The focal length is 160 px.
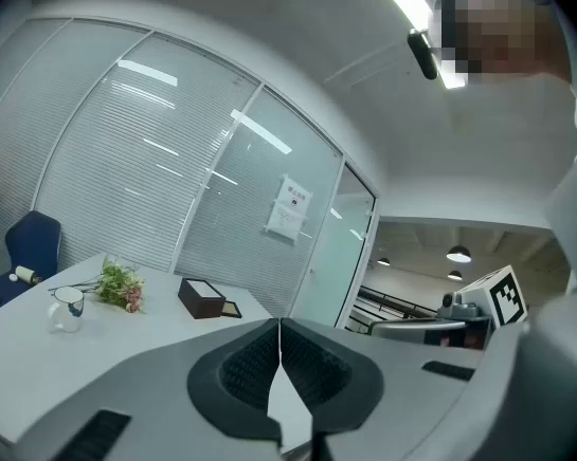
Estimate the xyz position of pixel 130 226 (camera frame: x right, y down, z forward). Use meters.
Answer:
(-0.898, -0.038, 0.677)

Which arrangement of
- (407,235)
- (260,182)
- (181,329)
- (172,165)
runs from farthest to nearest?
(407,235) → (260,182) → (172,165) → (181,329)

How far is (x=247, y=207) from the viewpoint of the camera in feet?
3.698

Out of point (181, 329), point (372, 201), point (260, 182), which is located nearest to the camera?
point (181, 329)

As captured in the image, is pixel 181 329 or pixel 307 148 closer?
pixel 181 329

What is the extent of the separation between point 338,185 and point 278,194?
77.8 cm

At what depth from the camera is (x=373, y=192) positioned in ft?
7.495

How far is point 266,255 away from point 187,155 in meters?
0.900

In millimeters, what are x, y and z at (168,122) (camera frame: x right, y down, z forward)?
(-732, -701, 750)

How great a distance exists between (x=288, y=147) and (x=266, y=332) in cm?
144.3

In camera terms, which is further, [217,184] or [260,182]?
[260,182]

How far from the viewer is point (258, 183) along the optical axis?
1.167 meters

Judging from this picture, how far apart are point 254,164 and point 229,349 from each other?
4.036 ft

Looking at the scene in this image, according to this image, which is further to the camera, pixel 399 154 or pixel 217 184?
pixel 399 154

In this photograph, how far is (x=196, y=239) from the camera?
93.2 centimetres

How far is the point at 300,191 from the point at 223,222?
2.320 feet

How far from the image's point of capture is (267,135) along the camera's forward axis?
117.8cm

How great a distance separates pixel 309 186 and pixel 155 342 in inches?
58.32

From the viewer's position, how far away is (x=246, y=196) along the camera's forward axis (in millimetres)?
1116

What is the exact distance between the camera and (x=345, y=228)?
6.491 feet

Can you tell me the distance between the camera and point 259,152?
115.1 centimetres

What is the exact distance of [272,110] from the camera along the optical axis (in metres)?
1.187

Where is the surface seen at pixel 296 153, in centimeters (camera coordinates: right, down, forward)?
(8.0, -68.1, 135.5)
